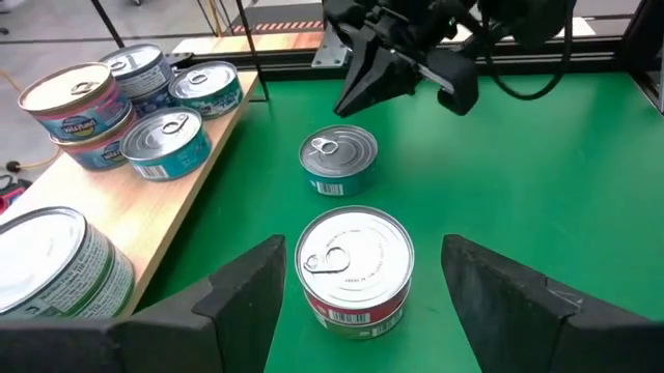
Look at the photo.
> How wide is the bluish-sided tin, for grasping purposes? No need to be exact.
81mm
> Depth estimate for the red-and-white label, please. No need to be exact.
223mm
